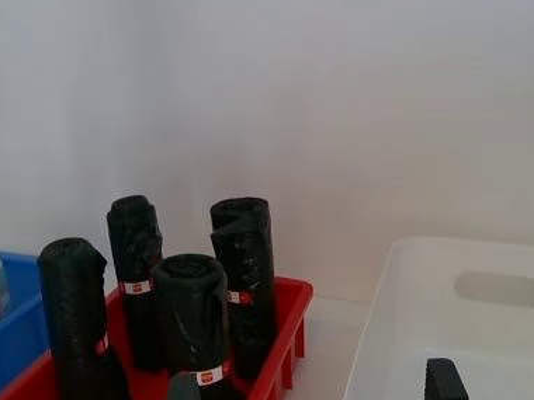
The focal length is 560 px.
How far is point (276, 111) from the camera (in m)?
0.561
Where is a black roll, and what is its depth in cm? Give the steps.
Location: (92, 379)
Edges: (51, 346), (105, 337)
Span in the image = √((105 − 51)² + (346 − 337)²) = 55 px
Real span ≈ 3.6 cm
Depth = focal length × real span / span in the image = 560 × 3.6 / 55 = 36.7 cm
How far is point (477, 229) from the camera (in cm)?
54.9
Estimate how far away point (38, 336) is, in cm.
49.9
